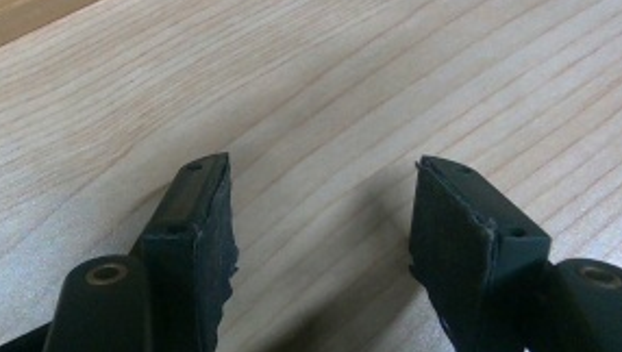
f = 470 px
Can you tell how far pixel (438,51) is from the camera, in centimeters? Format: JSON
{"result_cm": 13.2}
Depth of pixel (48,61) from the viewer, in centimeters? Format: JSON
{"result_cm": 12.3}
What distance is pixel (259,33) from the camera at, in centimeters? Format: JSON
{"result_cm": 13.0}
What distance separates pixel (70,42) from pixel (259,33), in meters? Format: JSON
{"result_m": 0.052}
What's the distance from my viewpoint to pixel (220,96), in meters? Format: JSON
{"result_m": 0.122}
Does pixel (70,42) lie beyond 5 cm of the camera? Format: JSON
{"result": true}
